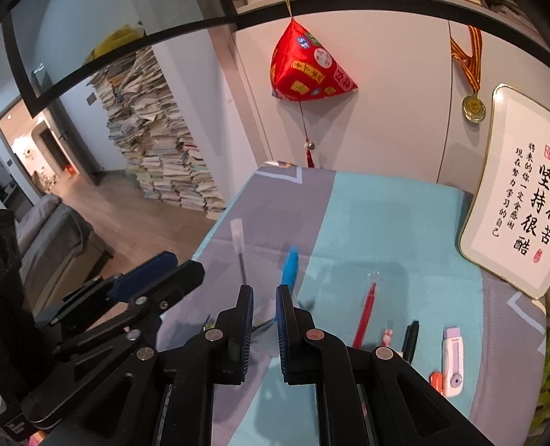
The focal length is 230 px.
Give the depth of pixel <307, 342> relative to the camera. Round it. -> 0.07 meters
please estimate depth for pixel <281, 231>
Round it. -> 0.34 meters
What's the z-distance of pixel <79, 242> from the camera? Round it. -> 0.96 meters
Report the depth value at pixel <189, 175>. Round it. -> 1.06 meters
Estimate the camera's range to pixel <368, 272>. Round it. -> 0.26 meters
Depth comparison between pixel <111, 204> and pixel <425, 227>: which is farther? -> pixel <111, 204>
